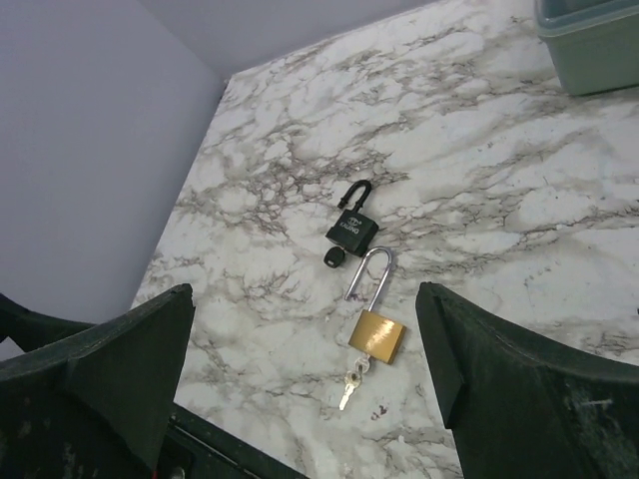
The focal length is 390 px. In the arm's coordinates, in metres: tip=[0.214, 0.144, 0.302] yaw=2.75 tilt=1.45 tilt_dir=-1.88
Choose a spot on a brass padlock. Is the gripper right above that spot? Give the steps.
Brass padlock: at (378, 336)
Spot straight below the gripper: (498, 400)
Offset right in the picture ≈ -0.106 m
Offset up in the picture ≈ 0.075 m
Picture right, in the arm's axes = (cos(yaw), sin(yaw)) = (cos(2.75), sin(2.75)) = (-0.924, 0.382)
Picture up, in the arm's axes = (-sin(yaw), cos(yaw)) = (-0.382, -0.924)
Move = offset right × picture right + offset up × picture up = -0.106 × (-0.924, 0.382) + 0.075 × (-0.382, -0.924) = (0.069, -0.110) m
Goal = tip + move = (0.214, 0.144) + (0.069, -0.110) = (0.283, 0.034) m
Distance to move = √(0.069² + (-0.110)²) = 0.130 m
Lined up (within 0.02 m)? 0.130 ≥ 0.02, so no
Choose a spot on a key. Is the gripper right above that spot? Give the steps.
Key: at (351, 379)
Spot straight below the gripper: (498, 400)
Offset right in the picture ≈ -0.151 m
Offset up in the picture ≈ 0.038 m
Picture right, in the arm's axes = (cos(yaw), sin(yaw)) = (cos(2.75), sin(2.75)) = (-0.924, 0.382)
Picture up, in the arm's axes = (-sin(yaw), cos(yaw)) = (-0.382, -0.924)
Move = offset right × picture right + offset up × picture up = -0.151 × (-0.924, 0.382) + 0.038 × (-0.382, -0.924) = (0.125, -0.093) m
Goal = tip + move = (0.214, 0.144) + (0.125, -0.093) = (0.339, 0.051) m
Distance to move = √(0.125² + (-0.093)²) = 0.156 m
Lined up (within 0.02 m)? 0.156 ≥ 0.02, so no
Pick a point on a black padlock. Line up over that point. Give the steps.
Black padlock: at (351, 233)
Spot straight below the gripper: (498, 400)
Offset right in the picture ≈ -0.123 m
Offset up in the picture ≈ 0.209 m
Picture right, in the arm's axes = (cos(yaw), sin(yaw)) = (cos(2.75), sin(2.75)) = (-0.924, 0.382)
Picture up, in the arm's axes = (-sin(yaw), cos(yaw)) = (-0.382, -0.924)
Move = offset right × picture right + offset up × picture up = -0.123 × (-0.924, 0.382) + 0.209 × (-0.382, -0.924) = (0.034, -0.240) m
Goal = tip + move = (0.214, 0.144) + (0.034, -0.240) = (0.248, -0.096) m
Distance to move = √(0.034² + (-0.240)²) = 0.242 m
Lined up before the move (within 0.02 m)? 0.242 ≥ 0.02, so no
